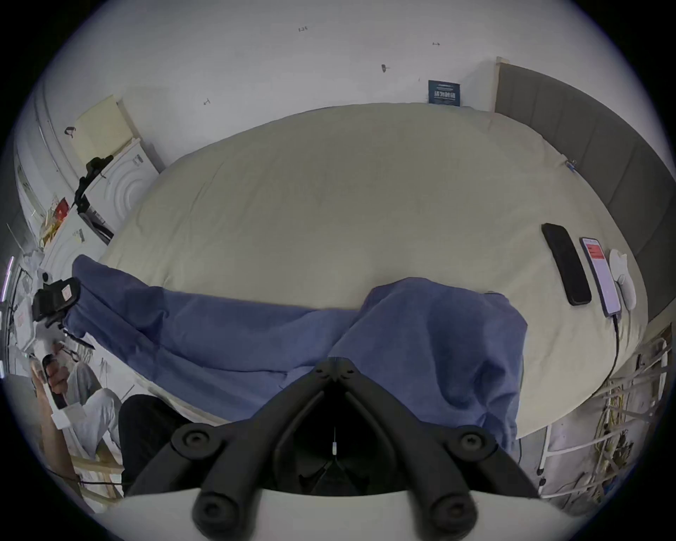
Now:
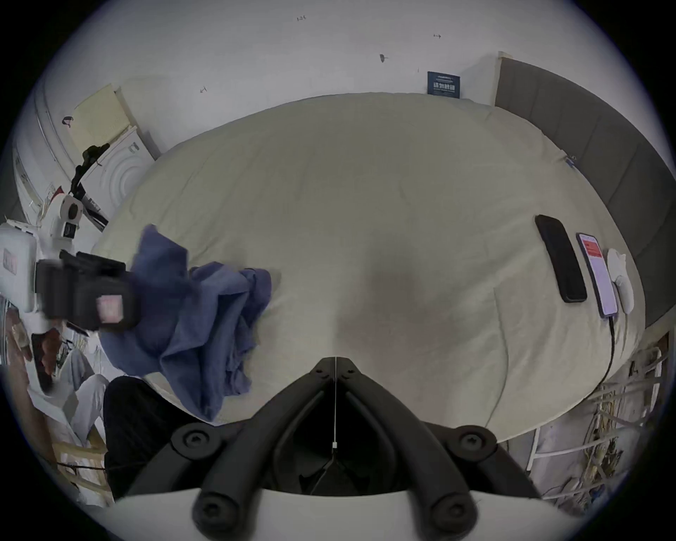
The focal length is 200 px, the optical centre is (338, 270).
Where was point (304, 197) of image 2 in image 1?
[321, 212]
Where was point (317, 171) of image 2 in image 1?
[330, 186]
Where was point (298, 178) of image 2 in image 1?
[312, 193]
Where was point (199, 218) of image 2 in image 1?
[214, 232]
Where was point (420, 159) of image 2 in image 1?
[429, 172]
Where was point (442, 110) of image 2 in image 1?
[445, 119]
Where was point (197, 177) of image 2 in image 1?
[207, 190]
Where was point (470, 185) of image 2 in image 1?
[477, 196]
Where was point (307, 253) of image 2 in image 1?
[328, 267]
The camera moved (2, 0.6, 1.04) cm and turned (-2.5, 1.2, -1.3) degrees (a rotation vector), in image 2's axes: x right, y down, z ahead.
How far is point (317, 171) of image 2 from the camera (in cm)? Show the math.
Same point in image 1: (330, 186)
Lens distortion: too large to triangulate
Depth ~ 31.5 cm
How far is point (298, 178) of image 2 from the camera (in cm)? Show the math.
Same point in image 1: (312, 193)
Lens distortion: too large to triangulate
Depth ~ 31.3 cm
